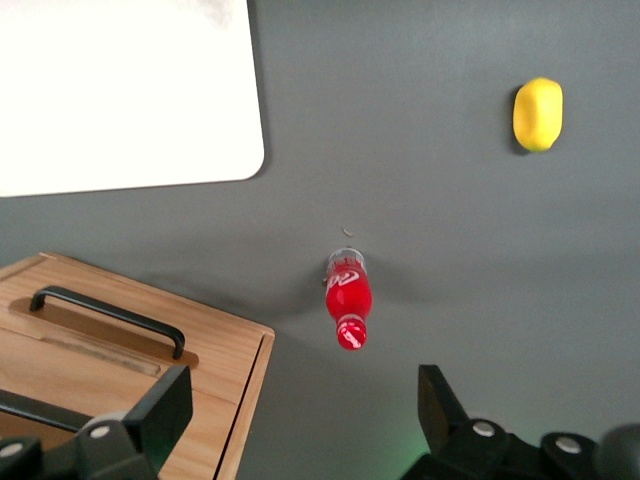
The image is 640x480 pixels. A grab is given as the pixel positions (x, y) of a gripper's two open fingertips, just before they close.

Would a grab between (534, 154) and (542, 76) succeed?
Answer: Yes

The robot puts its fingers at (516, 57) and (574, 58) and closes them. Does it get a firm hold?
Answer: No

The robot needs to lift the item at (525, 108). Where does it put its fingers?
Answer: [[501, 116], [565, 110]]

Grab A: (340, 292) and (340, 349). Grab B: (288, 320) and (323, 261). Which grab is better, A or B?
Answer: A

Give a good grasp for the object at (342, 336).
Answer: [[326, 324], [375, 318]]

